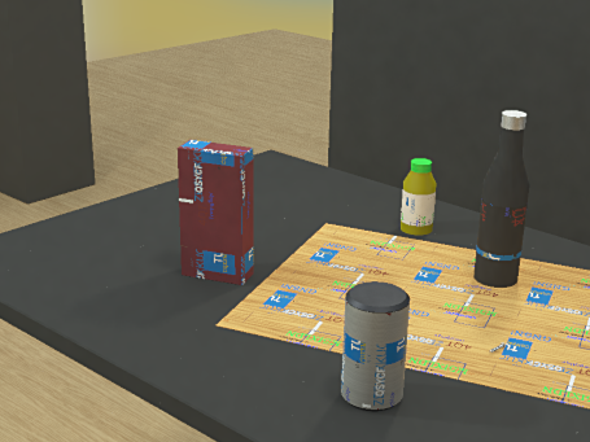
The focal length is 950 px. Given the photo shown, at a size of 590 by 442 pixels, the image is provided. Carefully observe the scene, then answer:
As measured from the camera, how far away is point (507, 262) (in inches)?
48.84

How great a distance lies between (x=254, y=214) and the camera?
1.485 metres

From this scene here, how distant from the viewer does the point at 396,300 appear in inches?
37.23

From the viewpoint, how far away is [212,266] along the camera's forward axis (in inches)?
49.35

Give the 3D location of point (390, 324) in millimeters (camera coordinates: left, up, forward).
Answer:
(-95, -103, 936)

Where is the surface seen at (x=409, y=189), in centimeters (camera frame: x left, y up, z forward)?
(-16.9, 4.6, 140.0)

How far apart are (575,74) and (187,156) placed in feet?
2.281

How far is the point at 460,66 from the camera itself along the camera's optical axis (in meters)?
1.679

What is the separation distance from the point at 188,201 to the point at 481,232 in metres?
0.386

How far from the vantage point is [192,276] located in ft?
4.165

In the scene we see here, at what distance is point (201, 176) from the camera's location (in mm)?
1211

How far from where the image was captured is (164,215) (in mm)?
1472

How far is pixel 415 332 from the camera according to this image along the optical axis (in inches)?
44.70

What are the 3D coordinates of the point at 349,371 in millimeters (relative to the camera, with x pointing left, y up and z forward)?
(-56, -155, 970)

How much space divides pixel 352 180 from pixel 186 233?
468 millimetres
